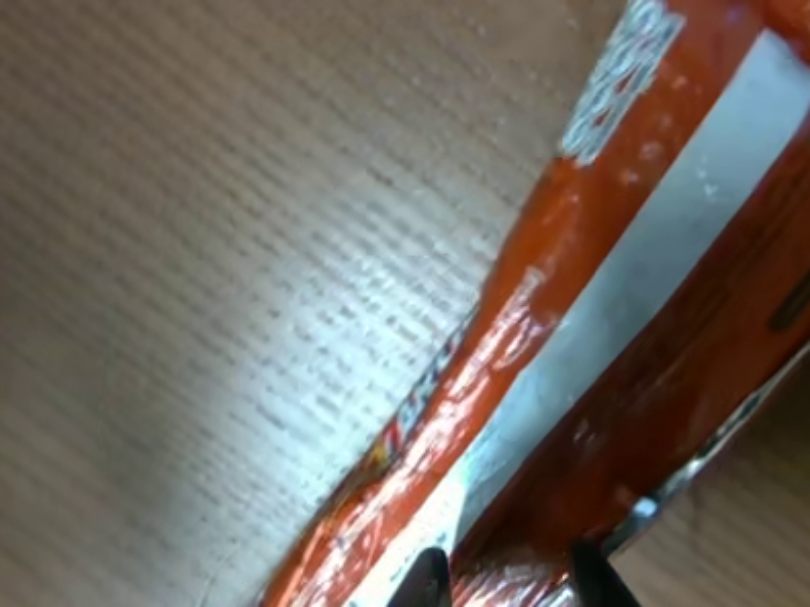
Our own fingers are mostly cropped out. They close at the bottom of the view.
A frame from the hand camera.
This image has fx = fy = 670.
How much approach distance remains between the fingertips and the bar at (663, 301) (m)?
About 0.014m, forward only.
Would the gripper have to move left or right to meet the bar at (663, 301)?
I'm going with right.
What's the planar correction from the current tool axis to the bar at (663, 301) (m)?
Shift 0.024m right and 0.040m up.
